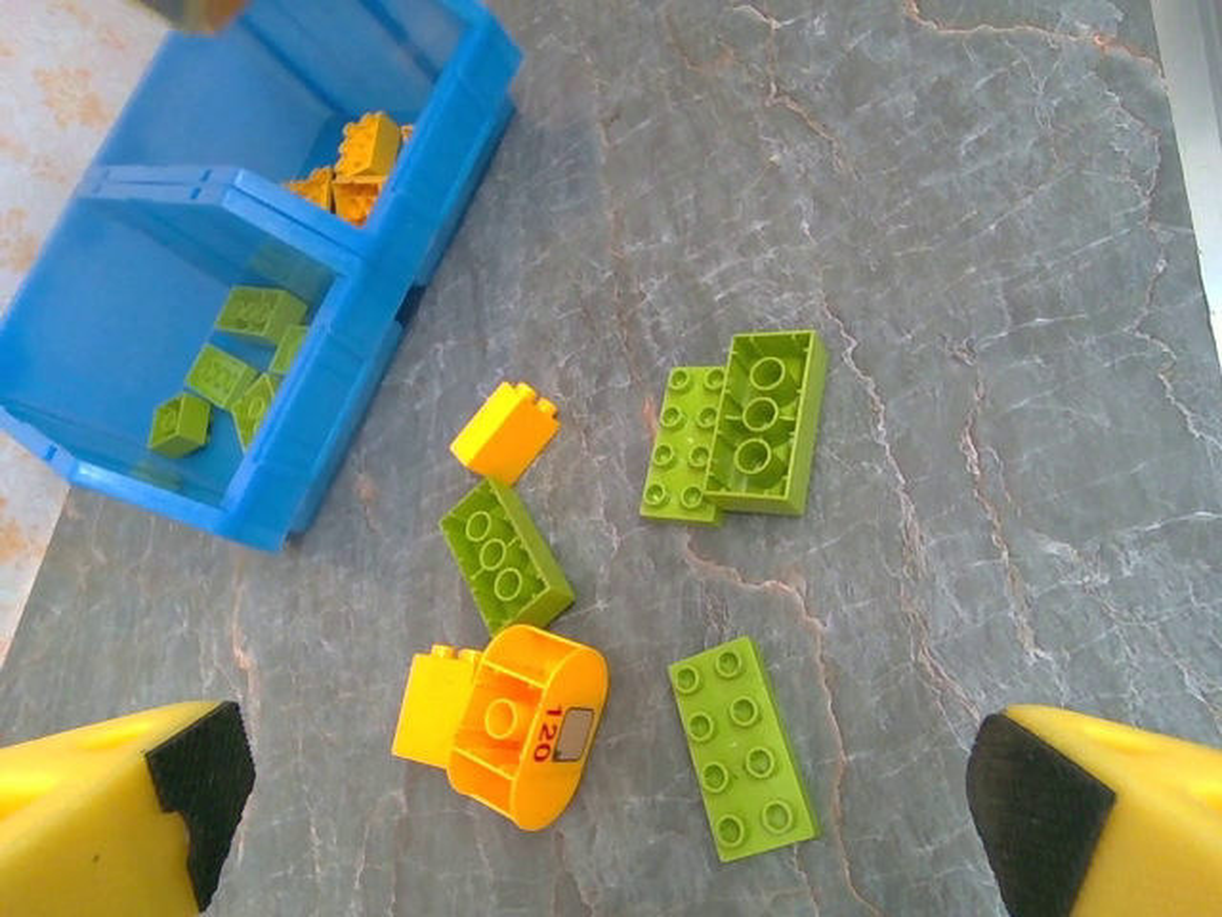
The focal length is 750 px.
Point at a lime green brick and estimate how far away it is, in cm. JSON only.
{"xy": [757, 803], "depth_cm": 23.2}
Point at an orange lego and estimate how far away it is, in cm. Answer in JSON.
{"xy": [506, 434], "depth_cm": 32.3}
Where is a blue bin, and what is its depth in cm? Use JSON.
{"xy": [180, 214], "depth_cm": 39.8}
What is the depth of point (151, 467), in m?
0.45
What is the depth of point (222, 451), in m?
0.48
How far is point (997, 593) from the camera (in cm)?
22.7
